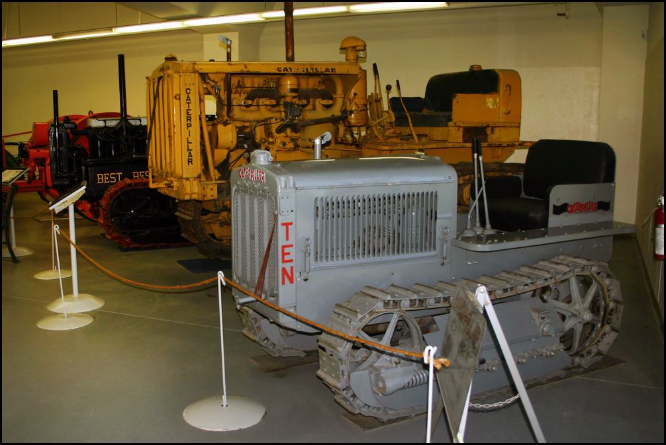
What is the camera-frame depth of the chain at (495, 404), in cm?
390.2
